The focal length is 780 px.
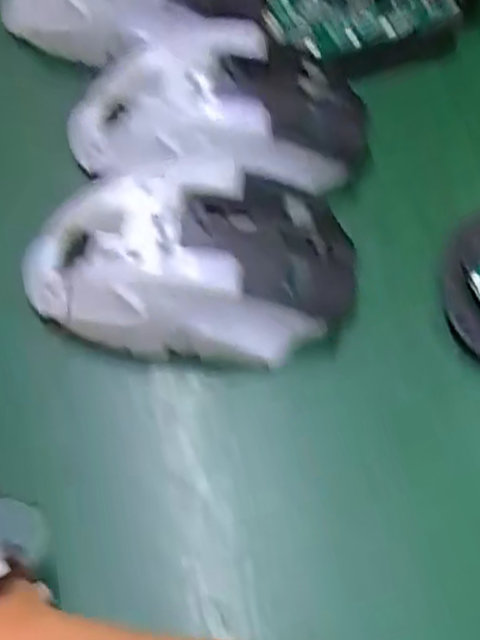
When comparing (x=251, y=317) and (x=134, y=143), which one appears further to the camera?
(x=134, y=143)

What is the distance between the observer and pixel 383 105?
33.4cm

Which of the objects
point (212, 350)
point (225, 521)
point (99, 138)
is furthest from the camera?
point (99, 138)

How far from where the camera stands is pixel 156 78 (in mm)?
299

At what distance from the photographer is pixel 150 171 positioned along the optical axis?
0.275 meters

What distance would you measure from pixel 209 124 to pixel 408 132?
0.340 feet

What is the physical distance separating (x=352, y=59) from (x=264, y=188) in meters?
0.093

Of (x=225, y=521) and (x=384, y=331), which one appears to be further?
(x=384, y=331)

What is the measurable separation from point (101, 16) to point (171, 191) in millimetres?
101

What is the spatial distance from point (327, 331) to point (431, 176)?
0.375ft

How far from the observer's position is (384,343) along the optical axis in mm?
273

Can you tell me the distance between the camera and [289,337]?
0.879 ft

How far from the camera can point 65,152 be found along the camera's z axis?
1.392ft

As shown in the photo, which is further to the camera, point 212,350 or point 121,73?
point 121,73

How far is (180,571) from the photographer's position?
0.237 metres

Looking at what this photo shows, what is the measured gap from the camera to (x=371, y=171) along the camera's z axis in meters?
0.321

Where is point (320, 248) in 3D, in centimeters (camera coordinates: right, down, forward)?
(2.8, -2.5, 27.6)

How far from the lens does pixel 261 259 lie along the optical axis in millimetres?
257

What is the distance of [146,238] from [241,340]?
0.152 ft

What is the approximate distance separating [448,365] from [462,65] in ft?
0.536

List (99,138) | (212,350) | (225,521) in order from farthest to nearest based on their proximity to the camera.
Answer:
(99,138)
(212,350)
(225,521)

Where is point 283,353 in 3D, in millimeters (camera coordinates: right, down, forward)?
(15, 12, 270)

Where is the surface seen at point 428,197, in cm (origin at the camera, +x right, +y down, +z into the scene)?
(8.2, -5.3, 34.2)
